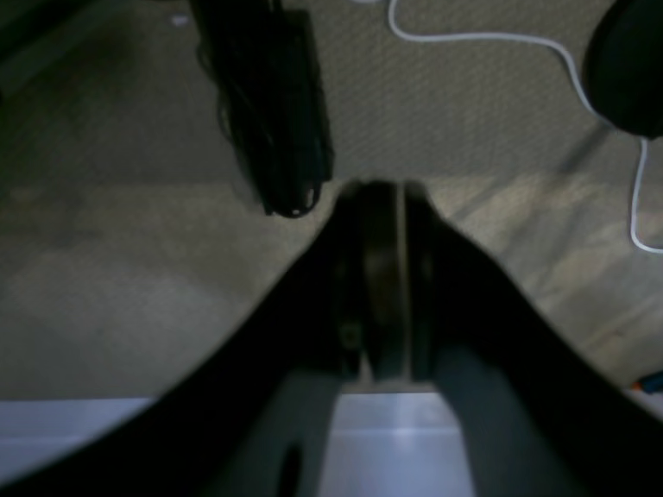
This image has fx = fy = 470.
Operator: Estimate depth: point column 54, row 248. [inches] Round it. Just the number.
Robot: 31
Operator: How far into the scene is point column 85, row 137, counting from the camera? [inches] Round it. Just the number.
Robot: 26
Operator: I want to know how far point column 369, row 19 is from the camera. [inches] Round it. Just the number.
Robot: 21
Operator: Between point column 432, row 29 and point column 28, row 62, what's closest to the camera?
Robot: point column 28, row 62
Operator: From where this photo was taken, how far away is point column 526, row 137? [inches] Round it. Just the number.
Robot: 24
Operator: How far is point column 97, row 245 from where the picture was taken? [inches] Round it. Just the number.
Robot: 30
